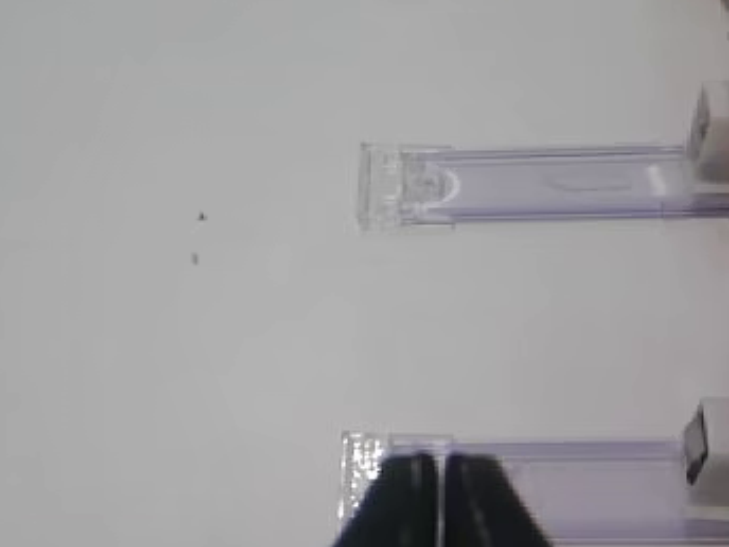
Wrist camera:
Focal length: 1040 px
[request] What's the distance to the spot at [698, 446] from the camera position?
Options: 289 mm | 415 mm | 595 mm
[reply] 289 mm
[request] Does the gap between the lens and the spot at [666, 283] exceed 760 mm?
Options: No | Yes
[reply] No
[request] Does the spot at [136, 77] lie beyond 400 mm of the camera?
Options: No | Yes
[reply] Yes
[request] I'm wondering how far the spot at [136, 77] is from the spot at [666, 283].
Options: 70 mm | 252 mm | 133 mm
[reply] 252 mm
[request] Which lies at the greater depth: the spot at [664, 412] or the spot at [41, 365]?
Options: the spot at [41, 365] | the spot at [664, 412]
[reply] the spot at [41, 365]
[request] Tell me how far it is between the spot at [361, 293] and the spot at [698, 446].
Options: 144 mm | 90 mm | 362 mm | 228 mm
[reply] 144 mm
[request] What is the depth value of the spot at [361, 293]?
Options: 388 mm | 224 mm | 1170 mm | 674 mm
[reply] 388 mm
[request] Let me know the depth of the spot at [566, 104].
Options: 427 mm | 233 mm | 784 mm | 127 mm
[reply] 427 mm
